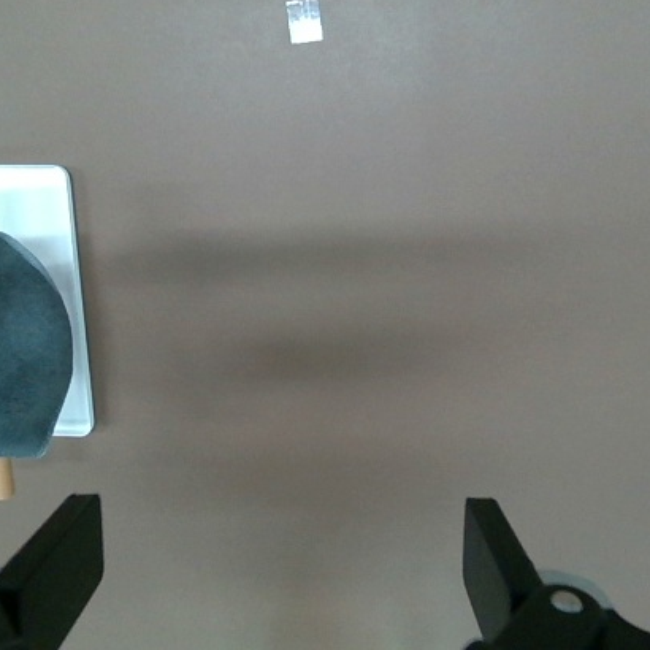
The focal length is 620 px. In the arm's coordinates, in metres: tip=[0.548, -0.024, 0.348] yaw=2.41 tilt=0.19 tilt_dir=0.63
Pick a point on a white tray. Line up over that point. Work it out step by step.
White tray: pixel (26, 202)
Where the gripper would land: (328, 235)
Gap right in the image ≈ -0.244 m
Gap up in the image ≈ 0.032 m
Image right, in the arm's axes = (cos(yaw), sin(yaw)) = (cos(2.41), sin(2.41)) = (-0.744, 0.668)
Image up, in the arm's axes = (-sin(yaw), cos(yaw)) = (-0.668, -0.744)
Move = gap right × image right + gap up × image up = -0.244 × (-0.744, 0.668) + 0.032 × (-0.668, -0.744) = (0.160, -0.187) m
Target = tip + move = (0.548, -0.024) + (0.160, -0.187) = (0.708, -0.211) m
Length of the move = √(0.160² + (-0.187)²) = 0.246 m
Lined up already (within 0.02 m)? 0.246 ≥ 0.02, so no
